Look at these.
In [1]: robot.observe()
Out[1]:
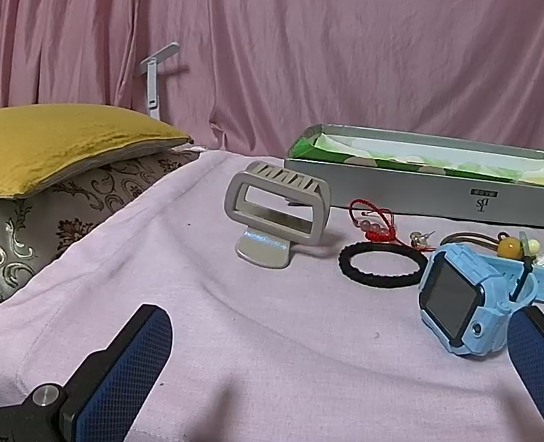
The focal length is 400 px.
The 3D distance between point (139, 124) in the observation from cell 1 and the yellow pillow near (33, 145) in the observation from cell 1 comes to 33 centimeters.
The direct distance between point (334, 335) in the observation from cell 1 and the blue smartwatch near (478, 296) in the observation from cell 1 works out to 7 centimeters.
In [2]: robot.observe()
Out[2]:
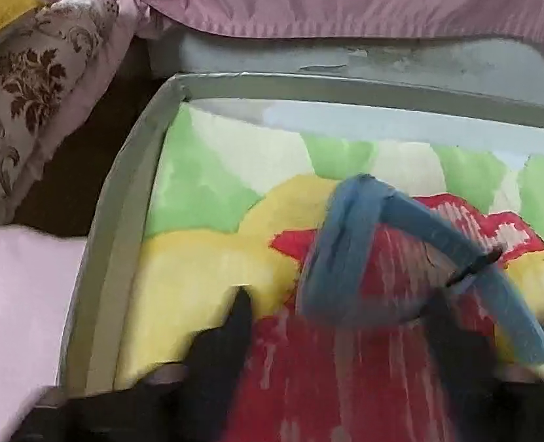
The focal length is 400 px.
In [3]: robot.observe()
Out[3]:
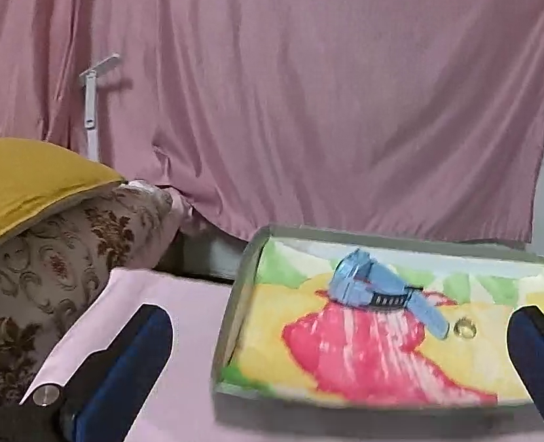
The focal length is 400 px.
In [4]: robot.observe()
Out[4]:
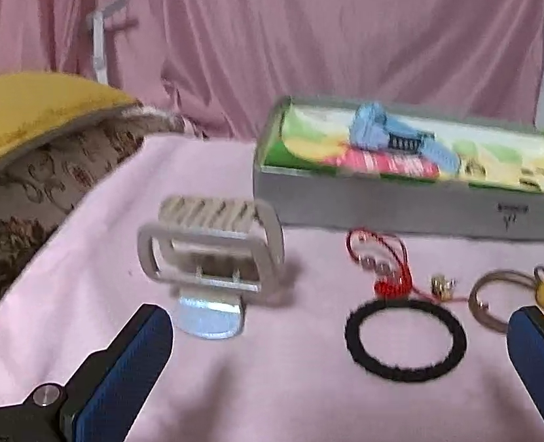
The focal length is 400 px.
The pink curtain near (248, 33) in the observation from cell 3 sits 114 centimeters from the camera.
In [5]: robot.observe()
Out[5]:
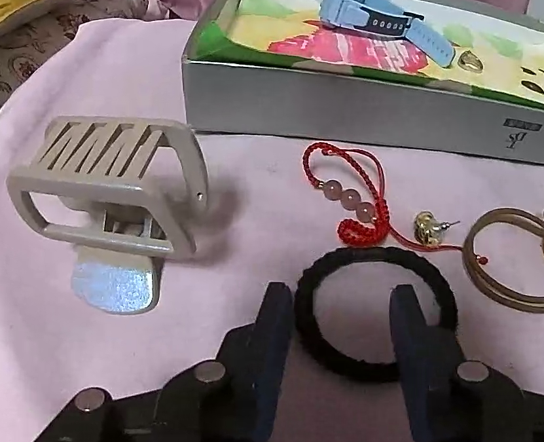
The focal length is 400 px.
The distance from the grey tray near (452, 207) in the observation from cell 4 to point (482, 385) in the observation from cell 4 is 12 centimeters.
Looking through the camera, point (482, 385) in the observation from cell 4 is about 14 centimeters away.
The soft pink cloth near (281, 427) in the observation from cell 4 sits 13 centimeters from the camera.
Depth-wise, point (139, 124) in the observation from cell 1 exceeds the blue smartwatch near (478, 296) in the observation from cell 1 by 68 centimeters.
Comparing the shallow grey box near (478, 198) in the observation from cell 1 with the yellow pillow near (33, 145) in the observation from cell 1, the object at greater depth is the yellow pillow.
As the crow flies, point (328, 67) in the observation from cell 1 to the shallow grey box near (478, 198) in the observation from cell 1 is 113 centimeters.
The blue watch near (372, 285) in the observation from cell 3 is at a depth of 33 centimeters.
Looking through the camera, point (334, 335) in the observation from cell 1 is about 18 centimeters away.
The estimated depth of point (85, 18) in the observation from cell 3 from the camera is 112 centimeters.
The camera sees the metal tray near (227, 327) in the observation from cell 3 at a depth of 26 centimeters.
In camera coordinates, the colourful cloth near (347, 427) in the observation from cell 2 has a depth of 13 centimeters.
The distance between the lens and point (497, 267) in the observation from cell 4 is 22 centimeters.
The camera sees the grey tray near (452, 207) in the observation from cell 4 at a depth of 23 centimeters.
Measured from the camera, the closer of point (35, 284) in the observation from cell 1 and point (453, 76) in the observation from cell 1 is point (35, 284) in the observation from cell 1.
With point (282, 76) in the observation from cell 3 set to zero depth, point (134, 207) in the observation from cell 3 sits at -28 centimeters.
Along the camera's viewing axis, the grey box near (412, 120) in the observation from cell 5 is 17 centimeters out.
